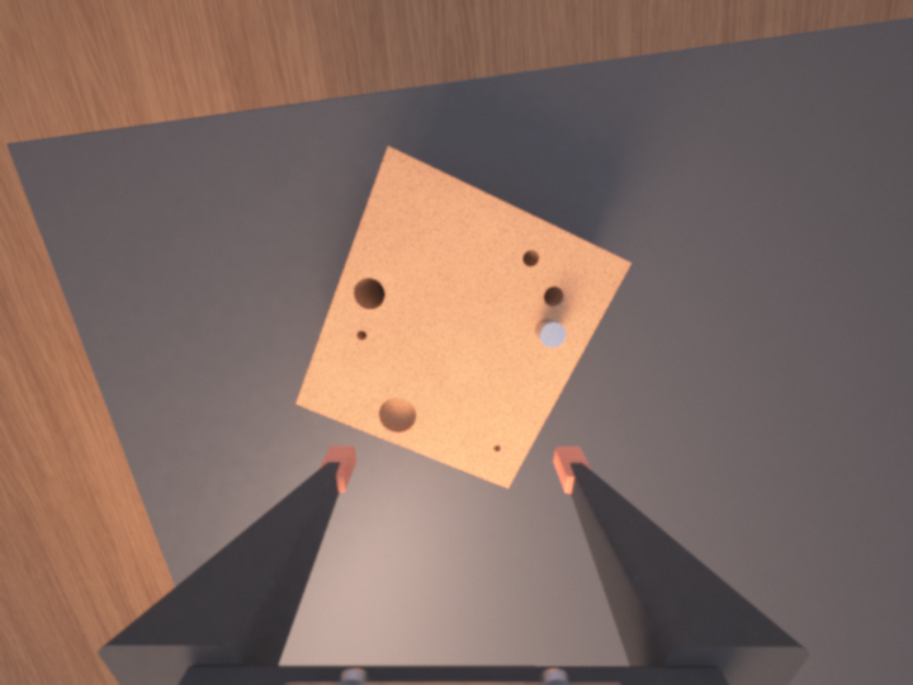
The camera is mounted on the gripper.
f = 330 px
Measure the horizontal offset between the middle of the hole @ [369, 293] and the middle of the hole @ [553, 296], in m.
0.122 meters.
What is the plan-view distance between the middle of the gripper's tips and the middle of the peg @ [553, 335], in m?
0.067 meters.
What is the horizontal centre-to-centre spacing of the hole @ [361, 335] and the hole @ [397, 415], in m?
0.063 meters.
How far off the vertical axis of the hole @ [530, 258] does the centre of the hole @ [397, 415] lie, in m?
0.142 meters.
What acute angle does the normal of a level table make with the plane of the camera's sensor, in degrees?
77°.
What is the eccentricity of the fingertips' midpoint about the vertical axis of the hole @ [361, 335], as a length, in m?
0.069 meters.
